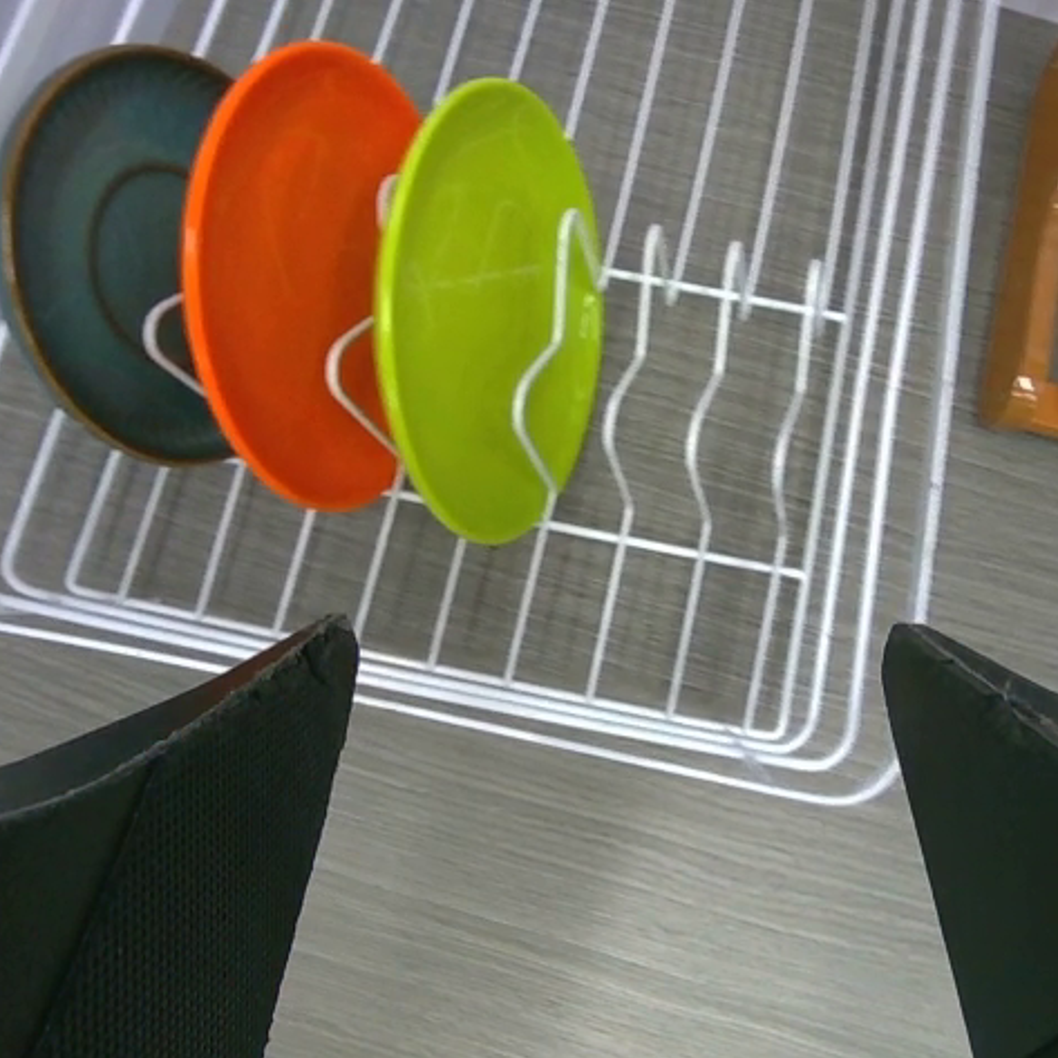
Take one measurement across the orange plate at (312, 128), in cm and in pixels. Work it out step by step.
Physical size: about 13.2 cm
Edge pixels: (280, 492), (310, 44)
Size in the image = sqrt((310 - 280)^2 + (492 - 44)^2) = 449 px
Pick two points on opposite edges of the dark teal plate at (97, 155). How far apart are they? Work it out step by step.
Physical size: about 11.7 cm
Edge pixels: (110, 48), (110, 441)
Size in the image = 441 - 48 = 393 px
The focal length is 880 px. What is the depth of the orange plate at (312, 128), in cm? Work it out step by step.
Depth = focal length * physical size / size in the image = 880 * 13.2 / 449 = 25.9 cm
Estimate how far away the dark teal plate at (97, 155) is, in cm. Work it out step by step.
Depth = focal length * physical size / size in the image = 880 * 11.7 / 393 = 26.2 cm
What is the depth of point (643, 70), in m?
0.406
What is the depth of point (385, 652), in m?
0.344
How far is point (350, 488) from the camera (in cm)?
30.4
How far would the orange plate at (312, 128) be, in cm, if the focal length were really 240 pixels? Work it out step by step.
Depth = focal length * physical size / size in the image = 240 * 13.2 / 449 = 7.1 cm
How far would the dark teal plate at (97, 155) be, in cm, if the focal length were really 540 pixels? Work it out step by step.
Depth = focal length * physical size / size in the image = 540 * 11.7 / 393 = 16.1 cm
